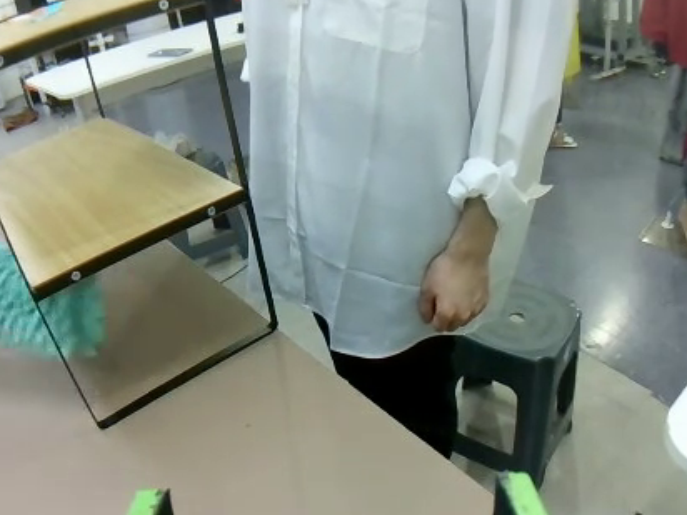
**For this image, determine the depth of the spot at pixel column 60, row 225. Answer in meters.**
0.514 metres.

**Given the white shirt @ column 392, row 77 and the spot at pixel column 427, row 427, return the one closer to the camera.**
The white shirt @ column 392, row 77.

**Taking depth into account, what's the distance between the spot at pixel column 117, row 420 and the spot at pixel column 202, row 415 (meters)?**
0.084 metres.

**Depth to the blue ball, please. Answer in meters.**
No blue ball in view.

